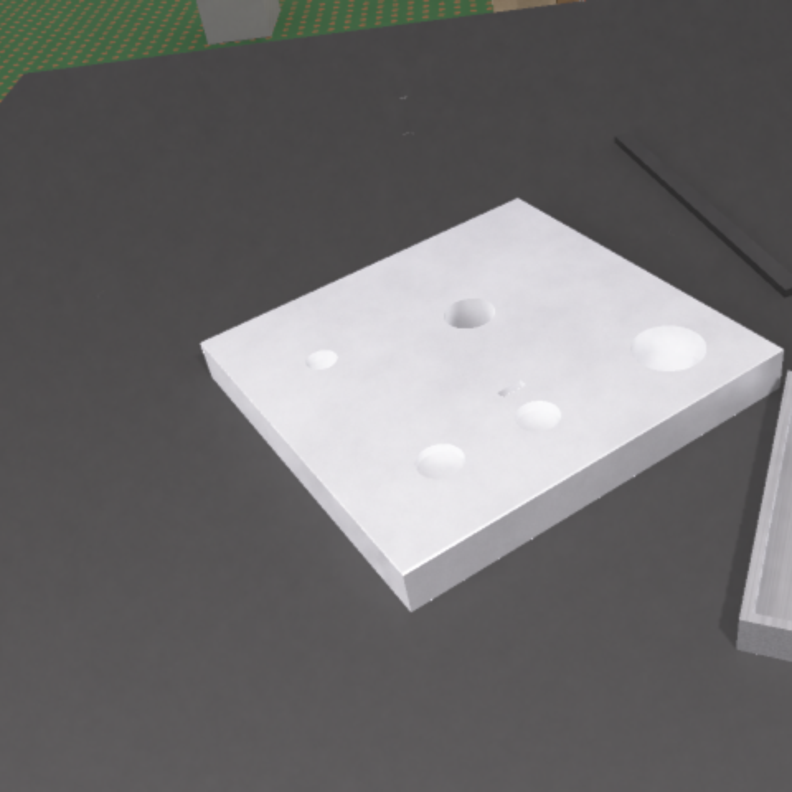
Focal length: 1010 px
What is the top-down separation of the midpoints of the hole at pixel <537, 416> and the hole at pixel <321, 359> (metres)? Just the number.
0.111

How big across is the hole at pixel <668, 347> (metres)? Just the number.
0.033

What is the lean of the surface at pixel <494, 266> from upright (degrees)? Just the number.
90

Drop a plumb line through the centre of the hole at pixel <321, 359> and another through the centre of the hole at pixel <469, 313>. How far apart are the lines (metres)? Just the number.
0.074

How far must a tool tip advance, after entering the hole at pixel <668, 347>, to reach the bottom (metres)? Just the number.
0.014

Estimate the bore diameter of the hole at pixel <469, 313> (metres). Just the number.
0.025

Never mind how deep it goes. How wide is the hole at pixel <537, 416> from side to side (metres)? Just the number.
0.019

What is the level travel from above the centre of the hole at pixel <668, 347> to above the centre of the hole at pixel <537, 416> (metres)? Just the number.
0.071

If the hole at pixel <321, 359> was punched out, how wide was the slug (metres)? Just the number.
0.015

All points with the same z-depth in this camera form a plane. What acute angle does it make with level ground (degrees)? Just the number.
51

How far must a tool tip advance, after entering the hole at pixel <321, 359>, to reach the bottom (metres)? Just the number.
0.005

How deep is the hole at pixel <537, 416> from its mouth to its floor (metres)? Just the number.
0.005

